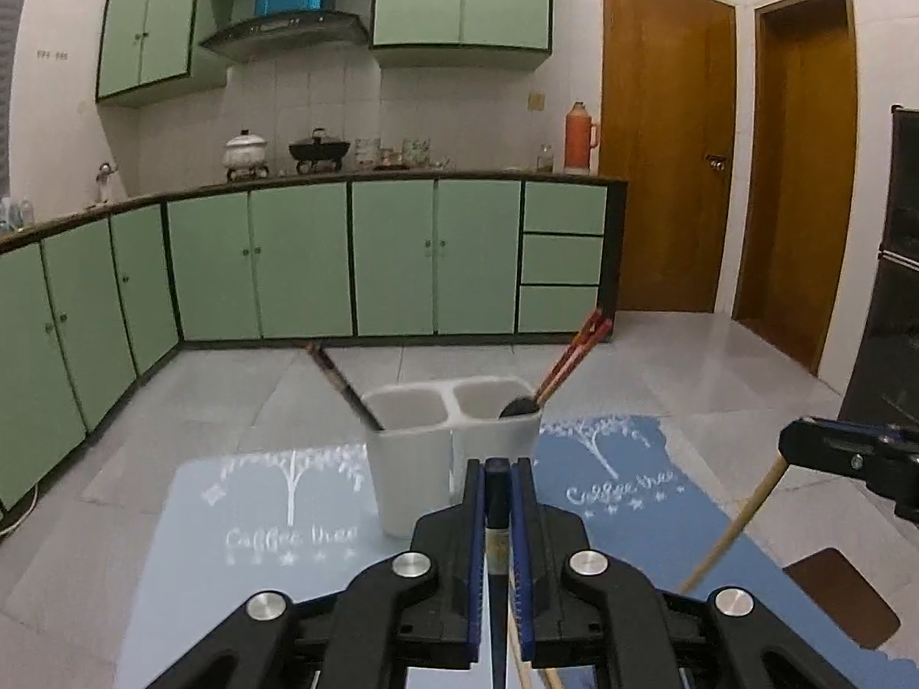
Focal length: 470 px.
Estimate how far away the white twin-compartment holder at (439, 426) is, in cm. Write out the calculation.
Real span ≈ 13.9 cm
Edges: (369, 464), (534, 447)
Span in the image = √((534 - 369)² + (464 - 447)²) = 166 px
Depth = focal length · real span / span in the image = 470 · 13.9 / 166 = 39.4 cm
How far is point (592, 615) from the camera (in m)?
0.07
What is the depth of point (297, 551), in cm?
36.7
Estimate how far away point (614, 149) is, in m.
2.38
